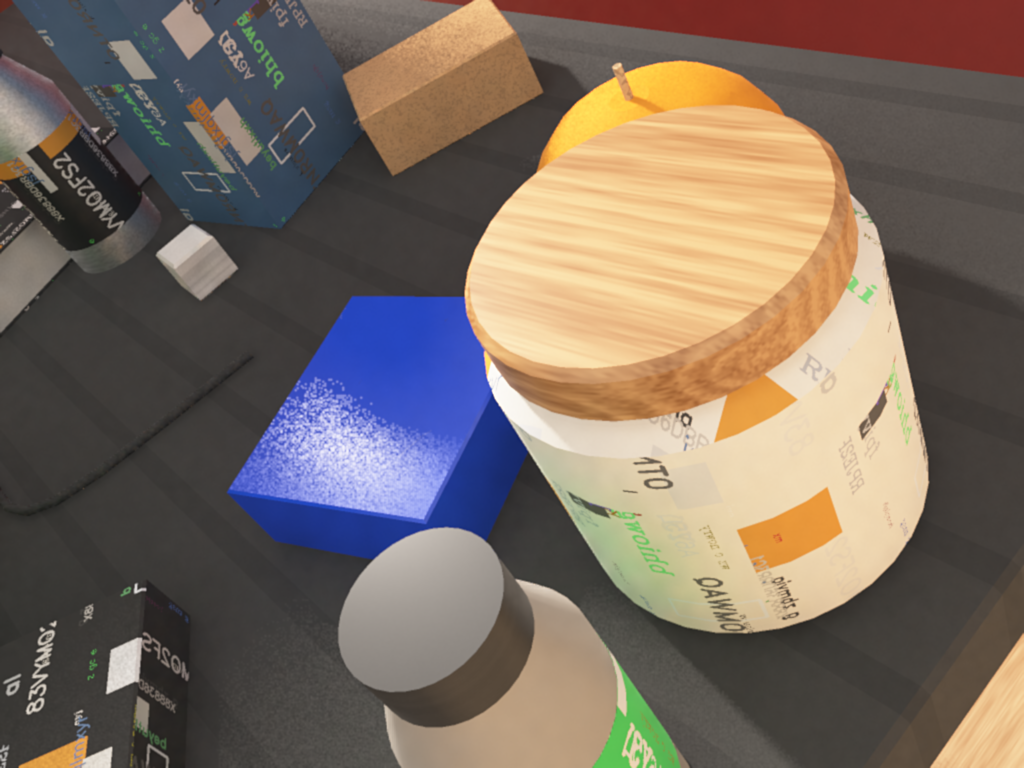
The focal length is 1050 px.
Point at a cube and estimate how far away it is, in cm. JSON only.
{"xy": [197, 261], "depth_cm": 44.2}
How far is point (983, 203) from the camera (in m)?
0.307
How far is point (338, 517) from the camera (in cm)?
29.5
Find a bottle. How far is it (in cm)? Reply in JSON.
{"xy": [489, 666], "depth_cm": 16.4}
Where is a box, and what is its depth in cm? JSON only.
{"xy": [385, 434], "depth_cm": 30.2}
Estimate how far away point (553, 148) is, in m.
0.294
